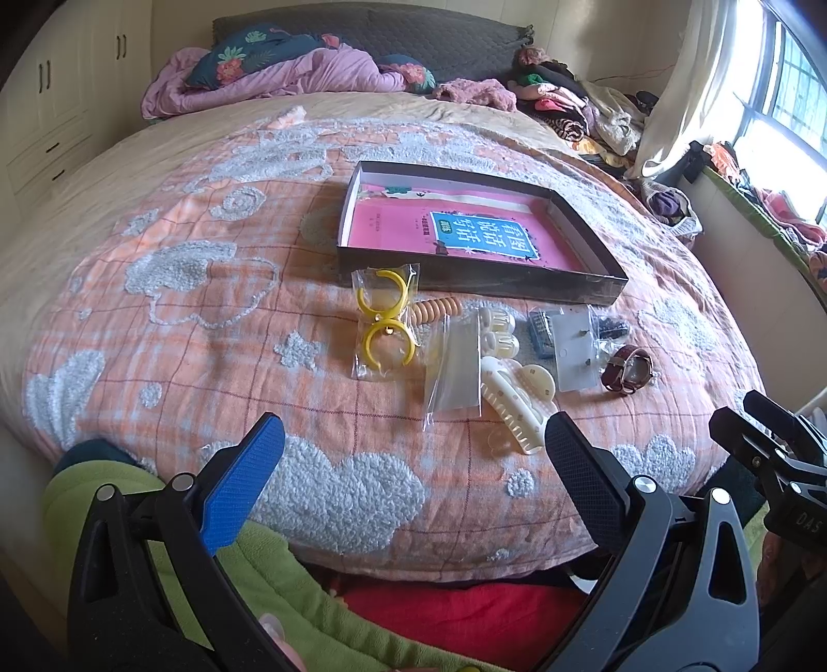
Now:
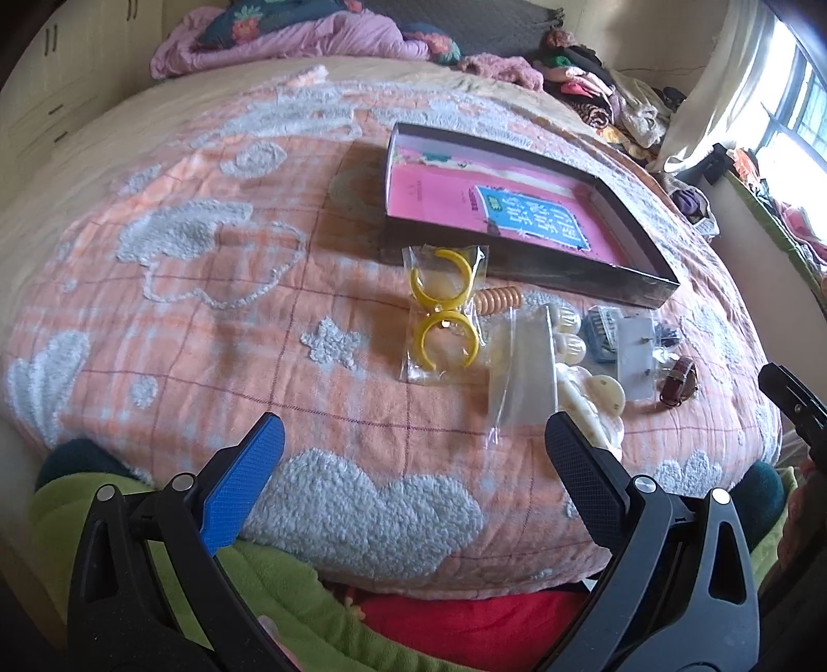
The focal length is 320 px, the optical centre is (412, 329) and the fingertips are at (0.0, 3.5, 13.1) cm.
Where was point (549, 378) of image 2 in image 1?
[474, 370]
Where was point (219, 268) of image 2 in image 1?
[211, 297]
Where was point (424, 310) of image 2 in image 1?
[370, 321]
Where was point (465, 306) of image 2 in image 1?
[403, 314]
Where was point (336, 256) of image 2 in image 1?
[303, 283]
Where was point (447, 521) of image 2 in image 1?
[392, 494]
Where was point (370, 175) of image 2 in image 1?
[337, 212]
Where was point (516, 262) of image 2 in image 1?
[458, 276]
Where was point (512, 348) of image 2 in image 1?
[445, 347]
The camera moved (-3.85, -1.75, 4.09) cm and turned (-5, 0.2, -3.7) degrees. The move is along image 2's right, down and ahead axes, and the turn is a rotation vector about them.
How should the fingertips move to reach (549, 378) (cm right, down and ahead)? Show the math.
Same point in image 1: (474, 370)
Lens distortion: too large to triangulate
Depth ~ 16.8 cm
Right of the camera ~ 7.8 cm
Down from the camera ~ 2.8 cm
Offset = (right, down, depth) - fingertips = (7.8, 2.8, 16.8) - (0.0, 3.5, 13.1) = (7.8, -0.7, 3.7) cm
Would closing now pinch that exact spot? no
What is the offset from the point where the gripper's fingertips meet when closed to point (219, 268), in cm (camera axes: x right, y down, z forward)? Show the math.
Same point in image 1: (211, 297)
Lens distortion: large, but it mostly cancels out here
Corrected for the turn = (211, 297) rotated by (5, -0.2, 3.7) degrees = (210, 255)
Parallax in y = 255 - 268 = -13 px
Pixels from centre = 255 - 329 = -74 px
Depth = (focal length * move down - pixels from centre * move ahead) / parallax = (320 * (-1.75) - (-74) * 4.09) / (-13) = (-560 - (-302.66)) / (-13) = -257.34 / (-13) = 19.8 cm
Right of the camera ~ -14.0 cm
Down from the camera ~ -4.4 cm
Offset = (right, down, depth) - fingertips = (-14.0, -4.4, 19.8) - (0.0, 3.5, 13.1) = (-14.0, -7.9, 6.7) cm
Would closing now pinch that exact spot? no
